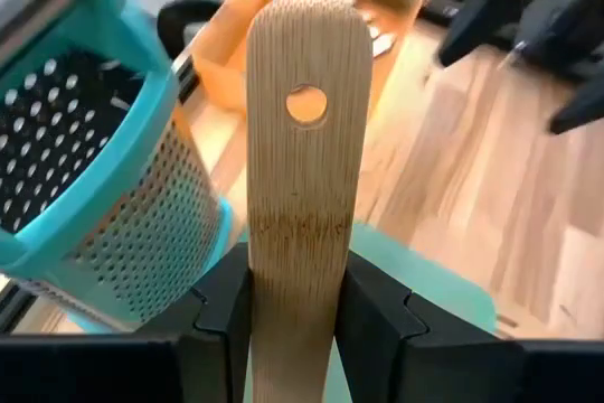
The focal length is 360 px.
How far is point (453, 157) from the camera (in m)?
0.385
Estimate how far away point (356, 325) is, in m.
0.078
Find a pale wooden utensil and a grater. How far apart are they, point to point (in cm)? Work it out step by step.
Pale wooden utensil: pixel (308, 37), depth ~ 6.6 cm
Grater: pixel (17, 141), depth ~ 19.3 cm
Gap across the image ~ 13.8 cm
Depth gap = 19.3 - 6.6 = 12.7 cm
Distance = sqrt(gap across the image**2 + depth gap**2) = sqrt(13.8**2 + 12.7**2) = 18.8 cm
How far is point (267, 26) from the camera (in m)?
0.065
